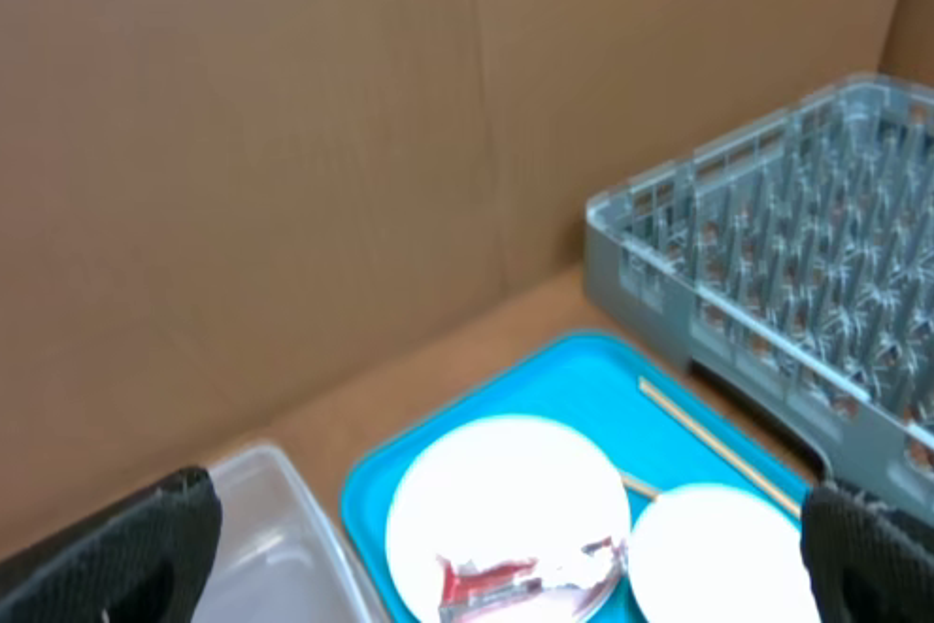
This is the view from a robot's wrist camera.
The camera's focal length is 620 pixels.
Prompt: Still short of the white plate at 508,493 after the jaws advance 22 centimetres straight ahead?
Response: yes

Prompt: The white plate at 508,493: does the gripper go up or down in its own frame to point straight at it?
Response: down

